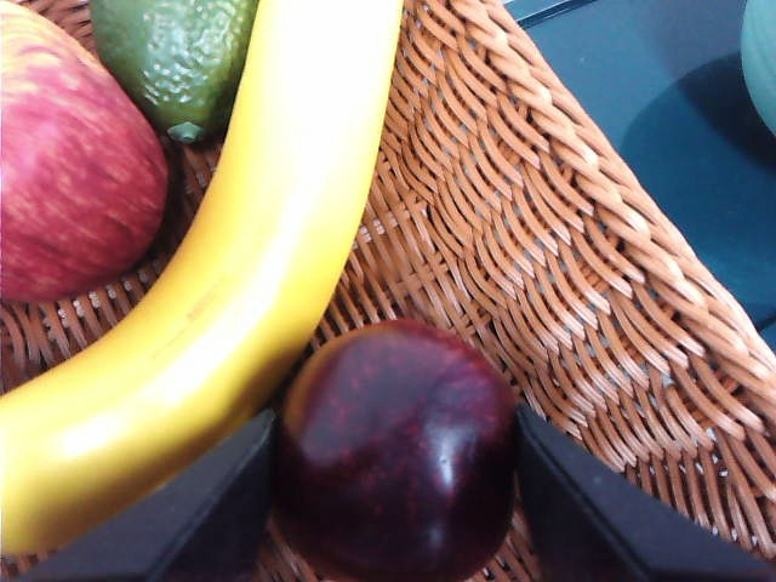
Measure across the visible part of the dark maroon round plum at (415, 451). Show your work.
Actual size ≈ 4.7 cm
Edges: (273, 447), (515, 455)
Size in pixels = √((515 − 273)² + (455 − 447)²) = 242 px
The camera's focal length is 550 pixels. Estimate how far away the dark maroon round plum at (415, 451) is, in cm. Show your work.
Depth = focal length × actual size / size in pixels = 550 × 4.7 / 242 = 10.7 cm
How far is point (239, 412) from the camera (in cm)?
13.0
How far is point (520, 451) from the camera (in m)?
0.110
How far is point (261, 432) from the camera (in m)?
0.109
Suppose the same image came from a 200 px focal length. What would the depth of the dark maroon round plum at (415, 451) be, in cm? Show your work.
Depth = focal length × actual size / size in pixels = 200 × 4.7 / 242 = 3.9 cm
